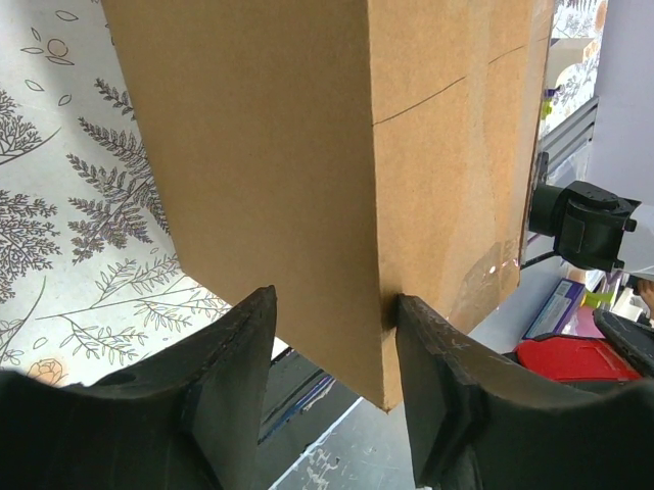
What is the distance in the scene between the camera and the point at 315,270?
15.6 cm

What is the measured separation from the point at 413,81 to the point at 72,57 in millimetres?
164

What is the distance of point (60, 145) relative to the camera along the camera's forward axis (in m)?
0.206

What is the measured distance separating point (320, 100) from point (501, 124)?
0.262ft

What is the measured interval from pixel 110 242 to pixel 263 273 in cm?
10.1

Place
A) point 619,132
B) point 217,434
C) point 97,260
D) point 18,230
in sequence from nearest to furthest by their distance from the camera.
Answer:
point 217,434 → point 18,230 → point 97,260 → point 619,132

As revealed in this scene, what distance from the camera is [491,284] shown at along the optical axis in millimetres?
202

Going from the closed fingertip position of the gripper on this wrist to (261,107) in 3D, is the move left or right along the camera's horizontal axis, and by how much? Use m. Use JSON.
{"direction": "left", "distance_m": 0.025}

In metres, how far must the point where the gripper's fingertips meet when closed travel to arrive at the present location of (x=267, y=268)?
0.045

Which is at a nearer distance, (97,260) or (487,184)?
(487,184)

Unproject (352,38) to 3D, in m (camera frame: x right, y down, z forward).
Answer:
(0.006, -0.049, 0.105)

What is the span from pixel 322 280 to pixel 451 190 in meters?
0.055

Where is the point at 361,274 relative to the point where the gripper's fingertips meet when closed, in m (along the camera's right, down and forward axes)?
(0.007, -0.011, -0.010)

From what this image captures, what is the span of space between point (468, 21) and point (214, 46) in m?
0.081

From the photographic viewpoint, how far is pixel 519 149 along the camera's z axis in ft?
0.595

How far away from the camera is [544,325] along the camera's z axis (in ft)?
2.549

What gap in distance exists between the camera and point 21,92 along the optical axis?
191 millimetres

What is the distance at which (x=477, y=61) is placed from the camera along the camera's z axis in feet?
0.455

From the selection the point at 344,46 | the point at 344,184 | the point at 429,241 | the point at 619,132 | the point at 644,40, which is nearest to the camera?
the point at 344,46

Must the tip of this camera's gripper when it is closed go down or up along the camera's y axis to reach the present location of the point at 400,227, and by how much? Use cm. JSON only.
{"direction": "up", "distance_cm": 2.6}

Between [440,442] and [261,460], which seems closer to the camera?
[440,442]

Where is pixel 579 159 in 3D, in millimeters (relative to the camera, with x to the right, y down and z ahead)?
(441, -149, 744)

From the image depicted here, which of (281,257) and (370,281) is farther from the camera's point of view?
(281,257)

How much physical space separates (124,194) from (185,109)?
7.8 centimetres

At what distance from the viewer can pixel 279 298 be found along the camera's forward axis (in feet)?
0.606

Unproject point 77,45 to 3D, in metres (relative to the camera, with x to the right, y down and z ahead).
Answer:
(-0.111, -0.089, 0.199)

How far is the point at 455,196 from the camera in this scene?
154 mm
